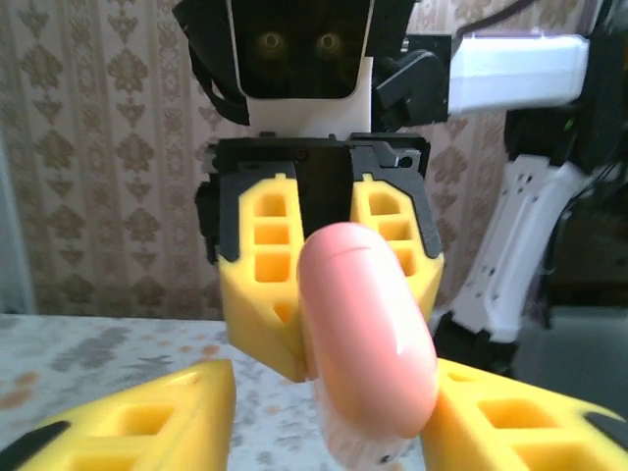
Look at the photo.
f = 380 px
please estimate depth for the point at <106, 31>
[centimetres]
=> 61.5 cm
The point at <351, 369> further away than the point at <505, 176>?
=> no
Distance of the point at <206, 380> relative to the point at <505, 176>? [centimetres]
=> 41.6 cm
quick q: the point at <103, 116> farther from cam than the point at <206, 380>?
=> yes
